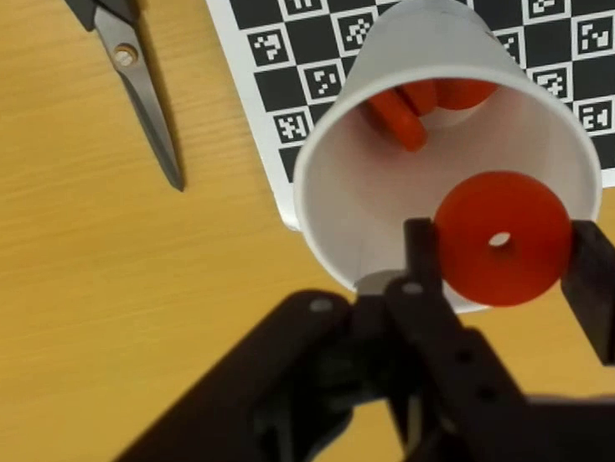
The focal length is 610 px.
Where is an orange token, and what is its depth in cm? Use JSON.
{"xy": [501, 220], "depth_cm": 16.1}
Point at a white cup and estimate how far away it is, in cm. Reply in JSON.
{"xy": [371, 185], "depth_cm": 24.0}
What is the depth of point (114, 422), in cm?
46.7
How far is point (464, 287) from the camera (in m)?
0.166
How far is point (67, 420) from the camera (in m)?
0.464
